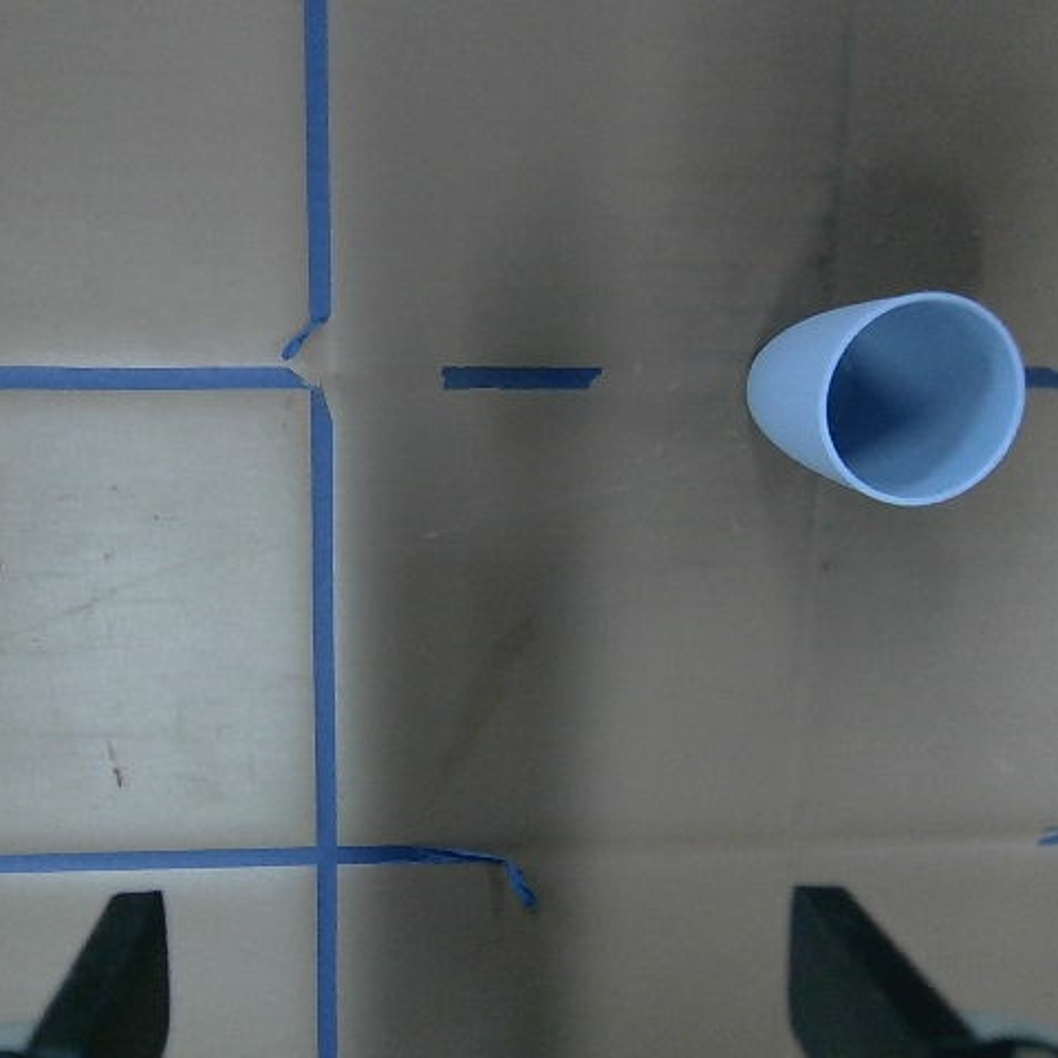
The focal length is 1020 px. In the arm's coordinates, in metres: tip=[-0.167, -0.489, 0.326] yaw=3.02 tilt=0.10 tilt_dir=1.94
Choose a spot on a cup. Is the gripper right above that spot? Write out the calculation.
Cup: at (895, 395)
Spot straight below the gripper: (397, 519)
Gap right in the image: about 0.220 m
Gap up in the image: about 0.059 m
Image right, in the arm's axes = (cos(yaw), sin(yaw)) = (cos(3.02), sin(3.02)) = (-0.993, 0.121)
Image up, in the arm's axes = (-sin(yaw), cos(yaw)) = (-0.121, -0.993)
Move = gap right * image right + gap up * image up = 0.220 * (-0.993, 0.121) + 0.059 * (-0.121, -0.993) = (-0.226, -0.032) m
Target = tip + move = (-0.167, -0.489) + (-0.226, -0.032) = (-0.393, -0.521) m
Length of the move = sqrt((-0.226)^2 + (-0.032)^2) = 0.228 m
Lined up (within 0.02 m)? 0.228 >= 0.02, so no
